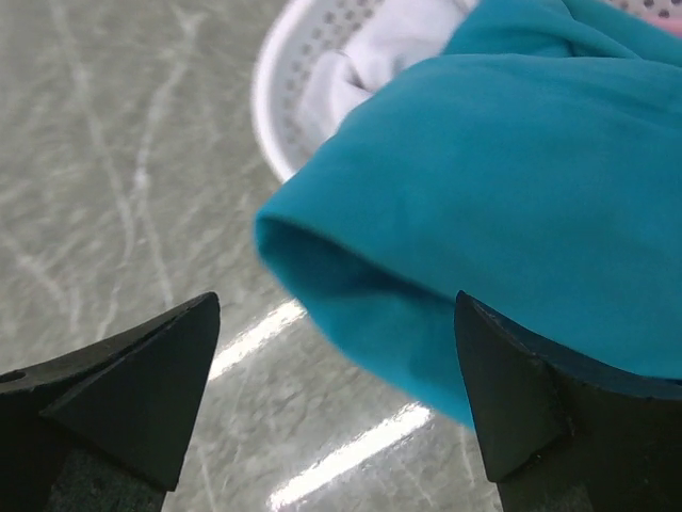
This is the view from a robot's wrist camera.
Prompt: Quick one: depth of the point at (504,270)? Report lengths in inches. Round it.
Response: The depth is 7in.

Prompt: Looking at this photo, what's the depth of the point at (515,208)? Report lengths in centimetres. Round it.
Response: About 17cm.

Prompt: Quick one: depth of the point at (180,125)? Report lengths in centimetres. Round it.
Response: I'd estimate 36cm.

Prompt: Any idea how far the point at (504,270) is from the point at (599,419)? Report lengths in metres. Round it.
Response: roughly 0.11m

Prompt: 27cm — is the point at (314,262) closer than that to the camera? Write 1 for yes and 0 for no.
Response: 1

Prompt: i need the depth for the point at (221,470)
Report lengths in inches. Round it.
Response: 14in from the camera.

